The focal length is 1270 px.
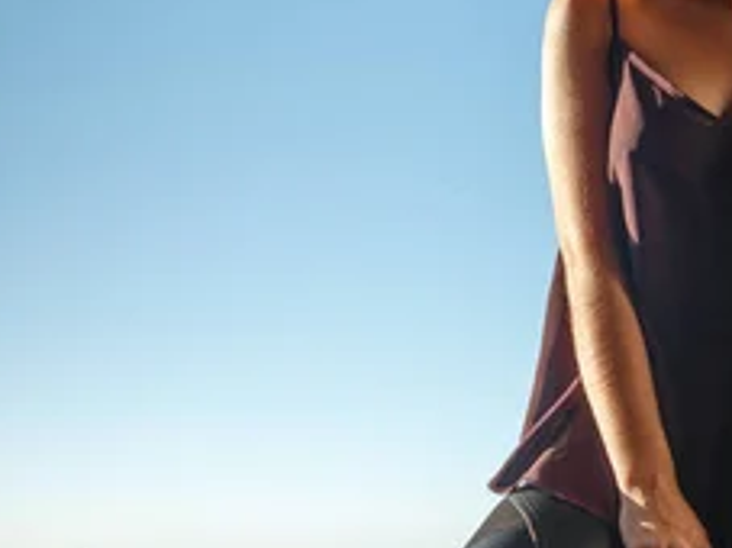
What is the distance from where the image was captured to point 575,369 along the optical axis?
1317mm

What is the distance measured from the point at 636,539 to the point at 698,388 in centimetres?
16

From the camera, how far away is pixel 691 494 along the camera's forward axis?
1.22m

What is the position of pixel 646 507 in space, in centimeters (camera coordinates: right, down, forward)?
(26, 22, 118)

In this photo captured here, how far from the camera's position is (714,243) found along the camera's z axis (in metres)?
1.25

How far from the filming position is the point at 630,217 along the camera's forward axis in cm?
128

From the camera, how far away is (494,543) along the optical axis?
122cm

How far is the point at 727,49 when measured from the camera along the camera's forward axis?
4.26 ft

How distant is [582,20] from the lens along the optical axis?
1337 mm

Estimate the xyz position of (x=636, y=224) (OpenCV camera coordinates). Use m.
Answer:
(0.28, -0.05, 1.28)

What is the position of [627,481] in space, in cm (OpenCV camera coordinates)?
(25, 19, 119)

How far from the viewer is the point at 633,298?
1.27m

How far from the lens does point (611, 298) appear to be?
1245 millimetres
